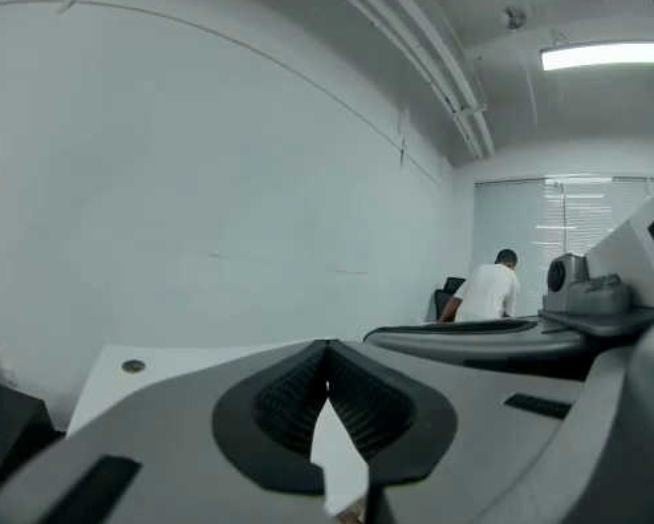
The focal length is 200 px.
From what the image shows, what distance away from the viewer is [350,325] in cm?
133.0

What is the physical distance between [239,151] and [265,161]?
13.2cm

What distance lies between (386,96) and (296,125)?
1076 mm

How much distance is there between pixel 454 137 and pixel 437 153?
31.67 inches

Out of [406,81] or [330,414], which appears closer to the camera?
[330,414]

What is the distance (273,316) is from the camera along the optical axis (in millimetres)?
979

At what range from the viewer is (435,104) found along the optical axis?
1953 mm

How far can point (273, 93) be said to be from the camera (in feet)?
2.624

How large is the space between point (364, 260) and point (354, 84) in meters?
1.294

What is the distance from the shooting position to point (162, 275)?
2.160 feet

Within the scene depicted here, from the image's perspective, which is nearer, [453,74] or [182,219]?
[182,219]

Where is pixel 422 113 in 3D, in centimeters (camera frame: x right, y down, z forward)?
(106.6, -161.2, 173.1)

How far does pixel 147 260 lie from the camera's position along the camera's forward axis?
0.618 meters

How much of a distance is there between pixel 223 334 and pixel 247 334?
0.114 m

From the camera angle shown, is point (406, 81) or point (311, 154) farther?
point (406, 81)

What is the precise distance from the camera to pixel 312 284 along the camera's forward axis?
3.616 ft

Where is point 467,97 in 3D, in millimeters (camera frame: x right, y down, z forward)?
(1250, -1407, 1196)

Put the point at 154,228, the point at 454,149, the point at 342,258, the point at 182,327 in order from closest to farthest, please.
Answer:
the point at 154,228 < the point at 182,327 < the point at 342,258 < the point at 454,149

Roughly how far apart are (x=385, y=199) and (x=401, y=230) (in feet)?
1.041

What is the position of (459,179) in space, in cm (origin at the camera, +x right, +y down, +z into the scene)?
(177.3, -105.9, 224.0)

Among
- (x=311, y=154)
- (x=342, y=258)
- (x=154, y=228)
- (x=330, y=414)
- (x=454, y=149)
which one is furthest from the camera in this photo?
(x=454, y=149)

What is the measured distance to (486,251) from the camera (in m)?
2.007

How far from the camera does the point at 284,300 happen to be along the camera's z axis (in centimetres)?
100.5
